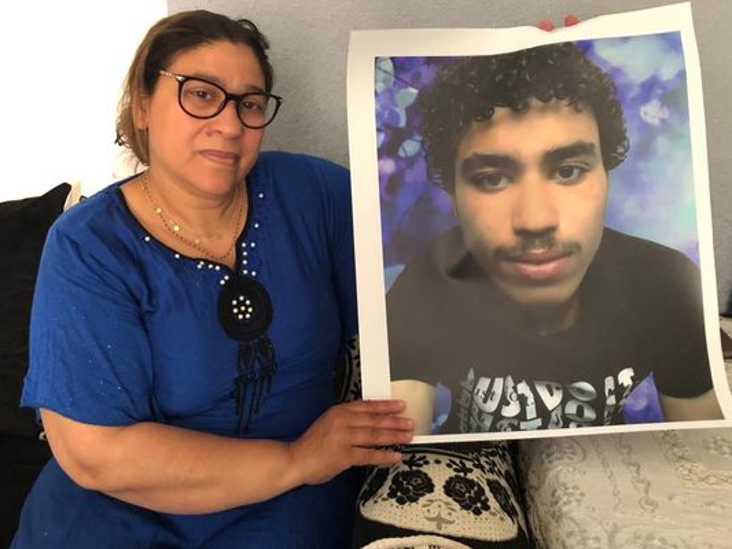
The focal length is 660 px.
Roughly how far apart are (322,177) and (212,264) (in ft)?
0.80

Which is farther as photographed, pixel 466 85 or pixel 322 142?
pixel 322 142

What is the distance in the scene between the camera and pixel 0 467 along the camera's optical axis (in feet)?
4.31

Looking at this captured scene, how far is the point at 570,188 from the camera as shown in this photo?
2.64 feet

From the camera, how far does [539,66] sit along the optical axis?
0.81m

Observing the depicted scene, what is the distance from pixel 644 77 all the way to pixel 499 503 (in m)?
0.58

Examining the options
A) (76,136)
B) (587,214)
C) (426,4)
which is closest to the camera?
(587,214)

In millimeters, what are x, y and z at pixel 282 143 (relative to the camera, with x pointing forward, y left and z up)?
(1325, 169, 264)

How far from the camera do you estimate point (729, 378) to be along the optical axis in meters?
1.06

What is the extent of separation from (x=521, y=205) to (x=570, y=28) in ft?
0.77

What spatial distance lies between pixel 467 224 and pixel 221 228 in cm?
37

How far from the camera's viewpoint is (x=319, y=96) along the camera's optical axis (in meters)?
1.28

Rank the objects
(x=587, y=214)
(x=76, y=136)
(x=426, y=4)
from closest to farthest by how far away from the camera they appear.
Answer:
1. (x=587, y=214)
2. (x=426, y=4)
3. (x=76, y=136)

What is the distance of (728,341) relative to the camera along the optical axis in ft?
3.70

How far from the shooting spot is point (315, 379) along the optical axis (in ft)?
3.35

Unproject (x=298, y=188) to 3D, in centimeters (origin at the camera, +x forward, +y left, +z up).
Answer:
(104, 11, 14)

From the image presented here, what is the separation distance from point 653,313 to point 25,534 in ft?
3.00

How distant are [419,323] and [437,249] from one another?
96 mm

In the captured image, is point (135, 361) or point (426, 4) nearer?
point (135, 361)

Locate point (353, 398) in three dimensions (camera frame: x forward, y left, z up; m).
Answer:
(1.13, 0.02, -0.21)

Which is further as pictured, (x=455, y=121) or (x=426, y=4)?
(x=426, y=4)

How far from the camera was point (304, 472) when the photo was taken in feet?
2.89

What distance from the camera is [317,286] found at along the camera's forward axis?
1001mm
